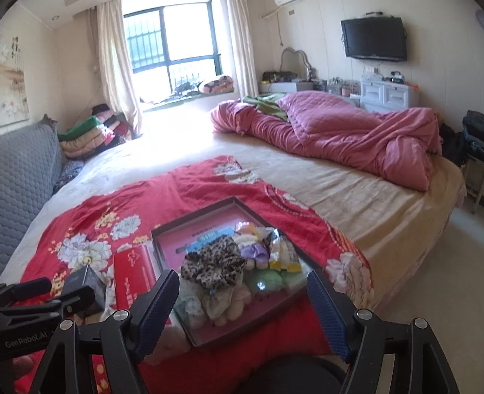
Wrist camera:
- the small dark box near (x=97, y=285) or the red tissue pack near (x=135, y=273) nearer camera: red tissue pack
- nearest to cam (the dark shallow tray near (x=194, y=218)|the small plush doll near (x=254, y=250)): small plush doll
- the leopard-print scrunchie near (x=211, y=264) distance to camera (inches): 11.4
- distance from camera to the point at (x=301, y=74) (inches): 121.6
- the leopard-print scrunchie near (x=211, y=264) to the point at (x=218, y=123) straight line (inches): 42.8
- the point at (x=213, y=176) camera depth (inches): 27.3
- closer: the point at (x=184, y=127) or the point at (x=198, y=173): point at (x=198, y=173)
